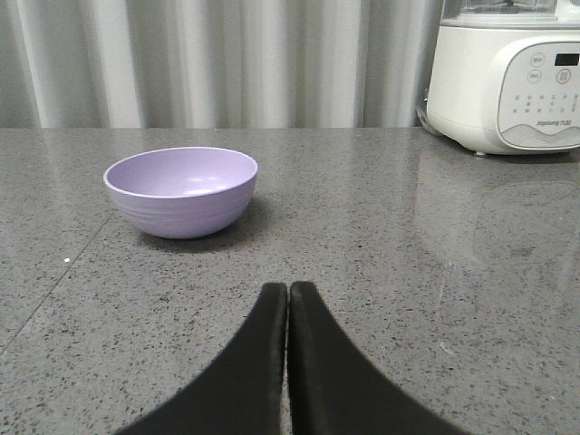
Query: How far is the bowl from me, looking through this camera (centimeters)? No need to be exact. Answer in JSON.
Result: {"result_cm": 35}
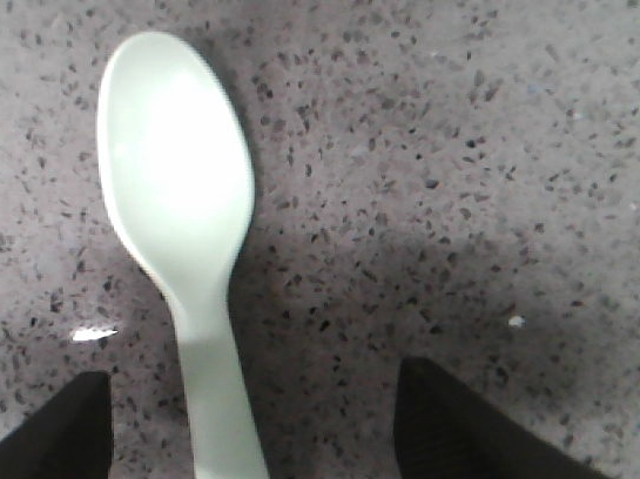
Query: How far is the spoon from me, looking through this camera (centimeters)? No need to be exact. Answer in JSON.
Result: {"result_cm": 13}
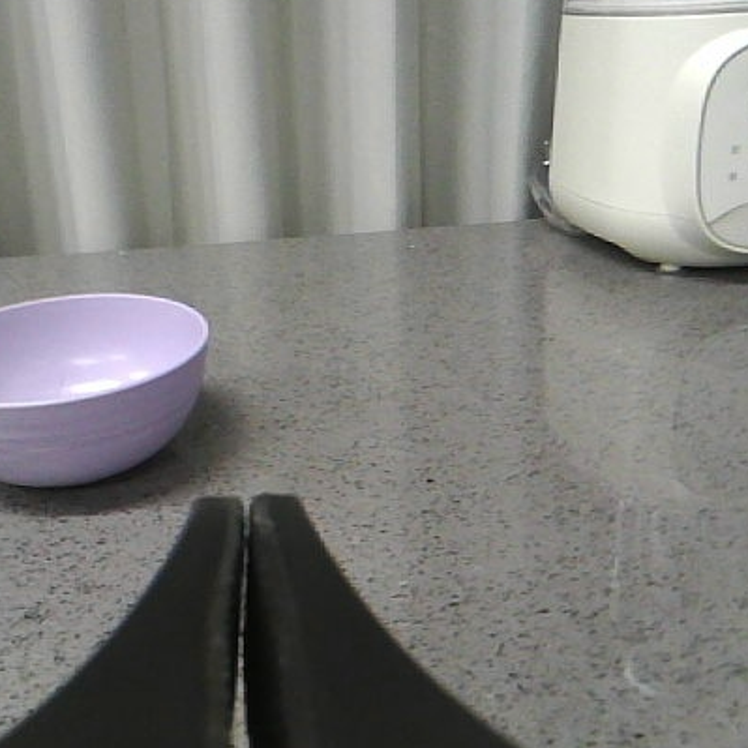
Query: How far is the bowl from me, looking through this camera (centimeters)? No need to be exact. Answer in JSON.
Result: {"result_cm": 47}
